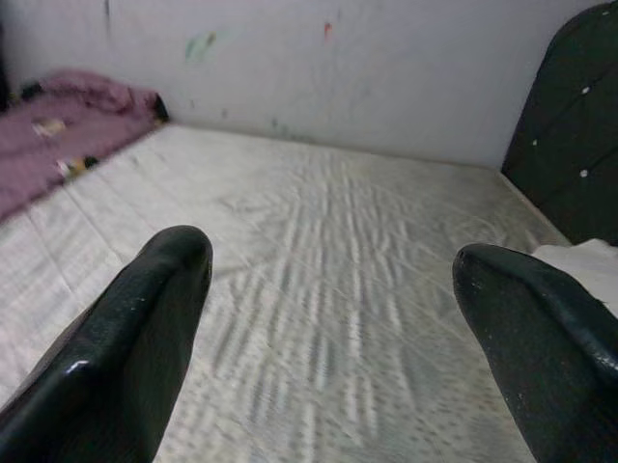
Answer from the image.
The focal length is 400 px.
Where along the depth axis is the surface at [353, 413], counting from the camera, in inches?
Looks like 20.3 inches.

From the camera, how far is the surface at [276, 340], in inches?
That's 24.0 inches.

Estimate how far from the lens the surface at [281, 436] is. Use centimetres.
47.7 centimetres.

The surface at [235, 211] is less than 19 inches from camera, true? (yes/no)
no

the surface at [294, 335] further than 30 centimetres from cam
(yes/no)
yes

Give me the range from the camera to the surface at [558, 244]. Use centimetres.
Depth: 99.3 centimetres.

